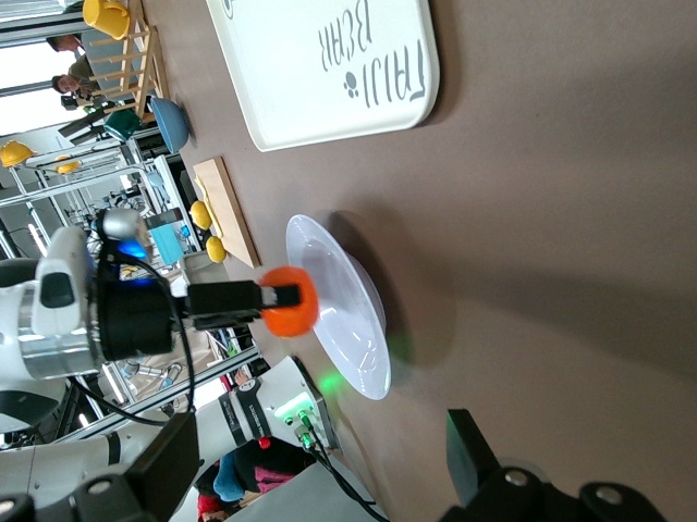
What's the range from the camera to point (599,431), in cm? 23.7
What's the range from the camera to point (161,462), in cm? 11.9
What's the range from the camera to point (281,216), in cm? 62.3
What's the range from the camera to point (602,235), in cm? 19.1
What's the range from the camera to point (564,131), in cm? 18.7
